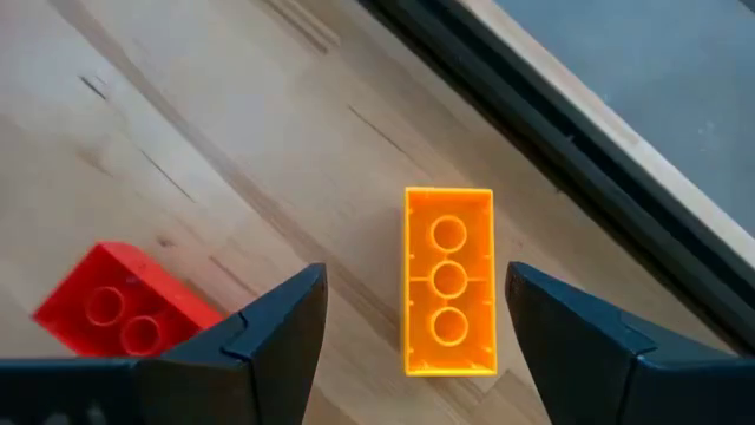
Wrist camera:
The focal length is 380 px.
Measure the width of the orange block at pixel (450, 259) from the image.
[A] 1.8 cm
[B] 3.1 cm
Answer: B
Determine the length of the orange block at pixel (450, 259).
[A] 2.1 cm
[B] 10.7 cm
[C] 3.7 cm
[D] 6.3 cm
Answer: D
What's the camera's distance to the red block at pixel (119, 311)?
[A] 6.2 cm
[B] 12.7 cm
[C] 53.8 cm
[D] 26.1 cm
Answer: B
